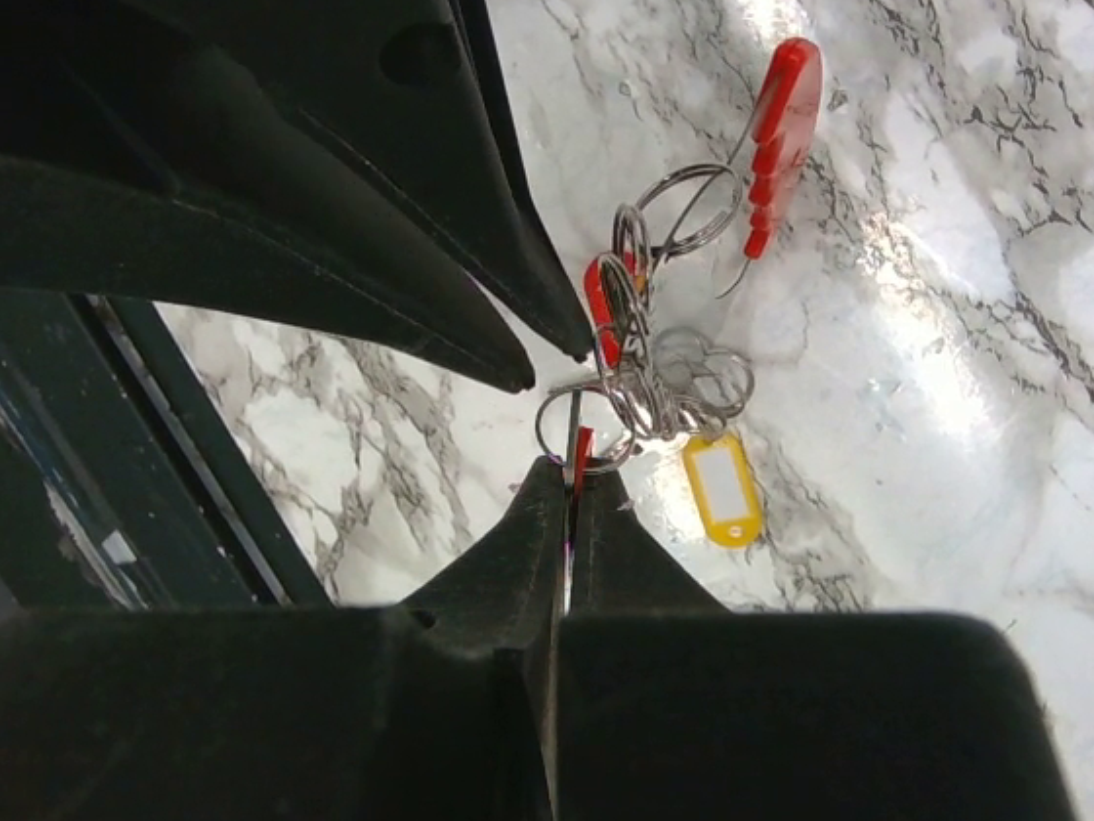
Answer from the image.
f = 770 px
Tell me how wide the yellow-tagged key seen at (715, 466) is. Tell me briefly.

I'd put it at 0.9 in.

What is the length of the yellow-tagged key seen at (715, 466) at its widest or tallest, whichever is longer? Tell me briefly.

Around 1.7 in, longest side.

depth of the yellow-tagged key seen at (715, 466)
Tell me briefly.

That's 11.3 in.

